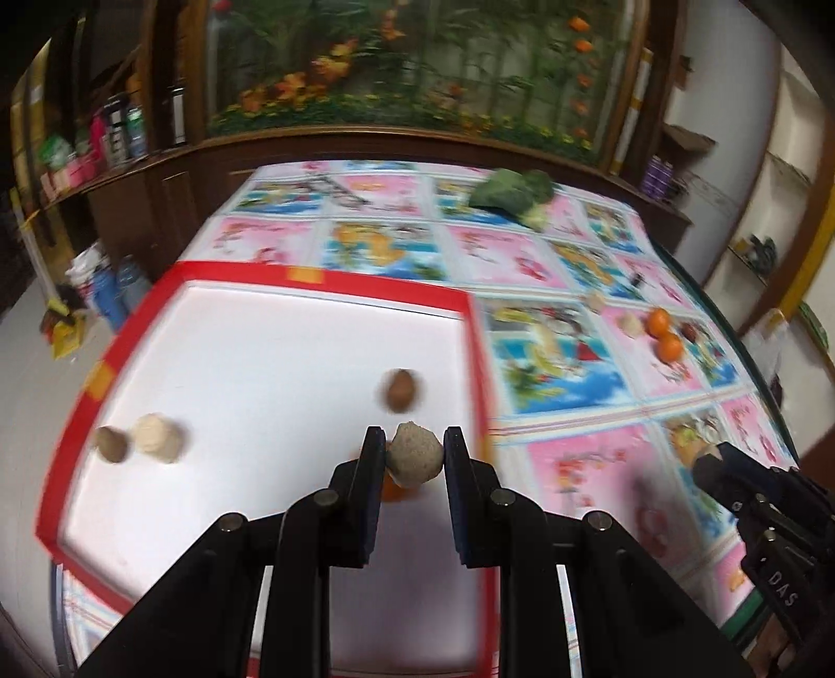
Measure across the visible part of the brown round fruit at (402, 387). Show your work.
Actual size ≈ 2.5 cm
Opposite edges: (395, 412), (408, 371)
Size in pixels = sqrt((408 - 395)^2 + (412 - 371)^2) = 43 px
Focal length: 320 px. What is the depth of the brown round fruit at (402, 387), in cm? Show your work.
Distance from the camera = focal length * actual size / size in pixels = 320 * 2.5 / 43 = 18.6 cm
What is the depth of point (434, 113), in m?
0.969
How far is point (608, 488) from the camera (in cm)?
17.0
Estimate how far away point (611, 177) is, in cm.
111.2
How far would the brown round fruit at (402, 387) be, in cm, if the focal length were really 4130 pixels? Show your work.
Distance from the camera = focal length * actual size / size in pixels = 4130 * 2.5 / 43 = 240.1 cm
